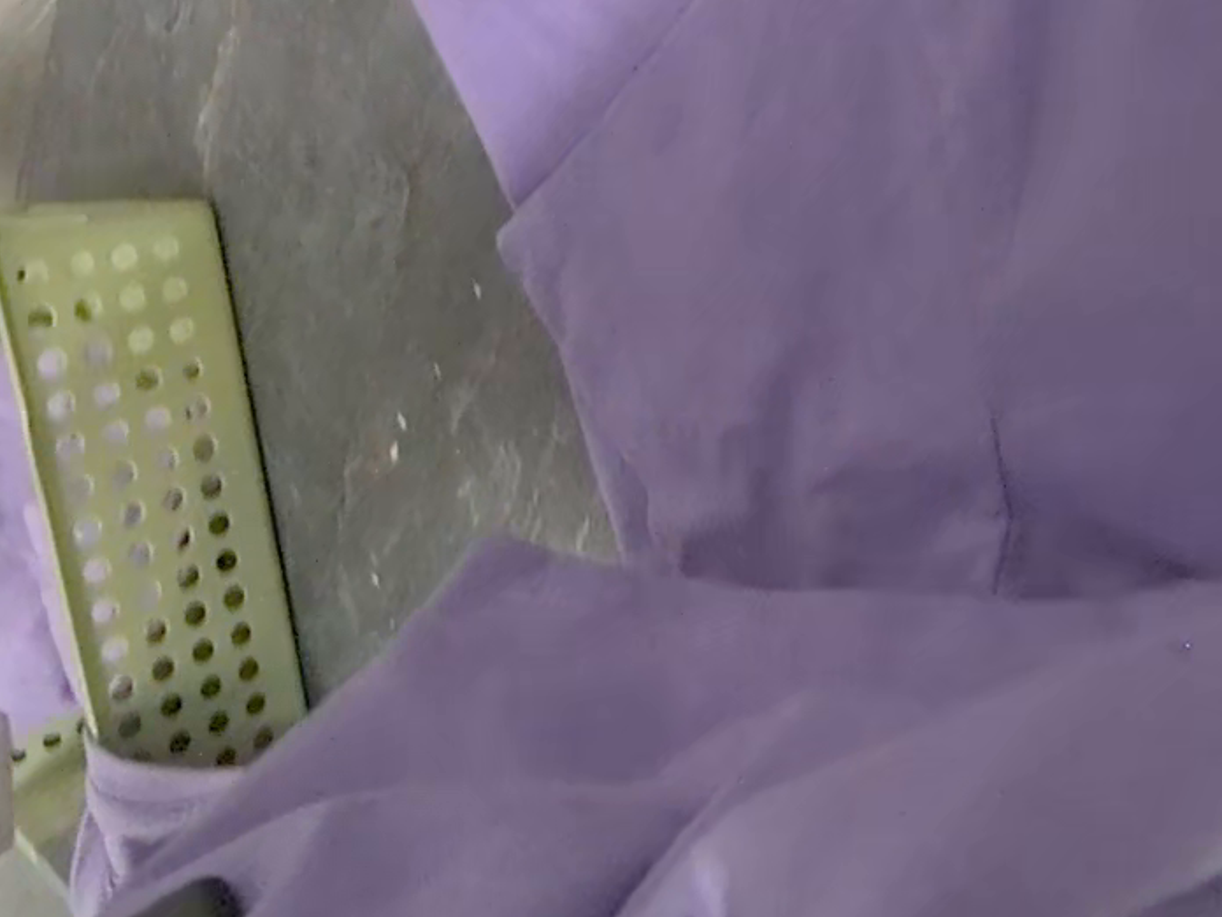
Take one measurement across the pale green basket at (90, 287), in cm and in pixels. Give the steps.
True size ≈ 19.5 cm
Edge pixels: (27, 205), (139, 759)
Apparent size = √((139 − 27)² + (759 − 205)²) = 565 px
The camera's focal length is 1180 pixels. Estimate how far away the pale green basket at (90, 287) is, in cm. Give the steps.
Depth = focal length × true size / apparent size = 1180 × 19.5 / 565 = 40.7 cm
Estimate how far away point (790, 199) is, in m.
0.257
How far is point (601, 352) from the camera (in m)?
0.302
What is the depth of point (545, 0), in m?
0.295
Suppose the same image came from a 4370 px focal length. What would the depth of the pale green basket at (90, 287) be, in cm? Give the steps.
Depth = focal length × true size / apparent size = 4370 × 19.5 / 565 = 150.8 cm
